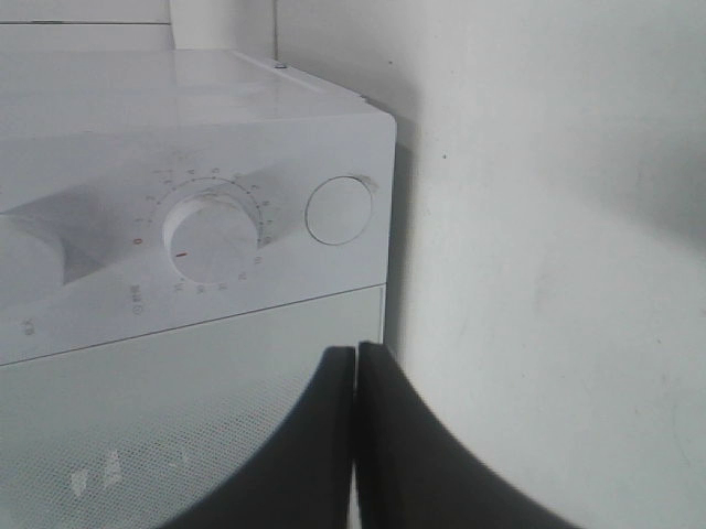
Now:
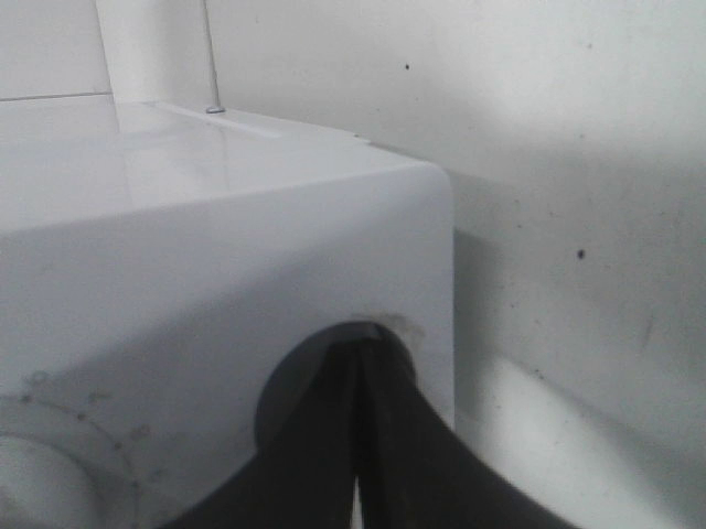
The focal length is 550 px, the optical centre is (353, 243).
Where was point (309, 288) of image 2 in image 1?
[332, 159]
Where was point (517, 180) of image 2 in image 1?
[427, 124]
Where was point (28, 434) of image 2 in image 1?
[231, 195]
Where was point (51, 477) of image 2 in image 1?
[241, 207]
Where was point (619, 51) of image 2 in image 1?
[459, 76]
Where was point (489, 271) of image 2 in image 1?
[415, 167]
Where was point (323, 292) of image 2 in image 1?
[337, 161]
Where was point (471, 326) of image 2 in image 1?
[407, 195]
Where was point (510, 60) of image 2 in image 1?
[428, 70]
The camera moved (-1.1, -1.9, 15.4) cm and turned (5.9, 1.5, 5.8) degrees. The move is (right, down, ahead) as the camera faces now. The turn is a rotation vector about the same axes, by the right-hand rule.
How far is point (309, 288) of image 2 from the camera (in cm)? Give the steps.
Match in image 1: (332, 159)
Lens distortion: small
Corrected for the turn = (332, 159) rotated by (-5.9, -1.5, -5.8) degrees = (312, 219)
Parallax in y = 219 - 288 = -69 px
Pixels from centre = 219 - 243 = -24 px
Depth = (focal length * move down - pixels from centre * move ahead) / parallax = (550 * (-1.9) - (-24) * 15.4) / (-69) = (-1045 - (-369.6)) / (-69) = -675.4 / (-69) = 9.8 cm
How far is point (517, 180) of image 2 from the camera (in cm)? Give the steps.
Match in image 1: (427, 124)
Lens distortion: small
Corrected for the turn = (427, 124) rotated by (-5.9, -1.5, -5.8) degrees = (402, 176)
Parallax in x = 402 - 517 = -115 px
Pixels from centre = 402 - 353 = 49 px
Depth = (focal length * move right - pixels from centre * move ahead) / parallax = (550 * (-1.1) - 49 * 15.4) / (-115) = (-605 - 754.6) / (-115) = -1359.6 / (-115) = 11.8 cm
